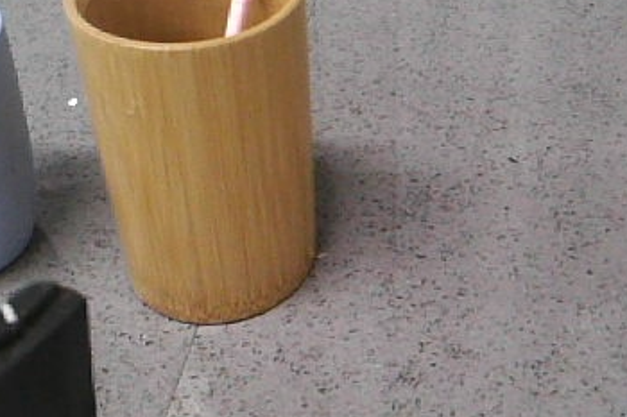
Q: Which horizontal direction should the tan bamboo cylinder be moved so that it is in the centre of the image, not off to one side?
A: right
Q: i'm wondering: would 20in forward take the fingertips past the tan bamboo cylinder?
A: Yes.
